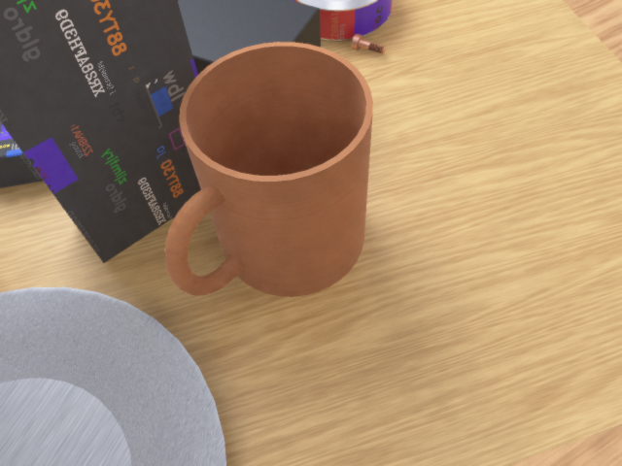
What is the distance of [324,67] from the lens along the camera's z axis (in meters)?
0.274

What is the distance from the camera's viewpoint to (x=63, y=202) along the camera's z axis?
0.921ft

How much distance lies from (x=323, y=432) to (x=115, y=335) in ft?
0.390

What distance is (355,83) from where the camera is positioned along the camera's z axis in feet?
0.859

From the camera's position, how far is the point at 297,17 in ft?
1.148

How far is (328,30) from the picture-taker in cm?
42.0

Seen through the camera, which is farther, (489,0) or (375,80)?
(489,0)

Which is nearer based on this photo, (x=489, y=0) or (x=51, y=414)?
(x=51, y=414)

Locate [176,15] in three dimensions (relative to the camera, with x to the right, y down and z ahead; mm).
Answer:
(-62, -100, 254)

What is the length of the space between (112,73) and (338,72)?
0.105 m

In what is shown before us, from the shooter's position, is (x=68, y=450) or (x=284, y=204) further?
(x=68, y=450)

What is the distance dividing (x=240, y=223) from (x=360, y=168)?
6.1cm

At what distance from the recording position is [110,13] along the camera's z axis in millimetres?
232

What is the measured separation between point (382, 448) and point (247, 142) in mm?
179

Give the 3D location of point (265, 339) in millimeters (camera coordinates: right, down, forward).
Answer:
(-25, 58, 301)

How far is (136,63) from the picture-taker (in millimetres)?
257

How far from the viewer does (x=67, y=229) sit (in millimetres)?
347
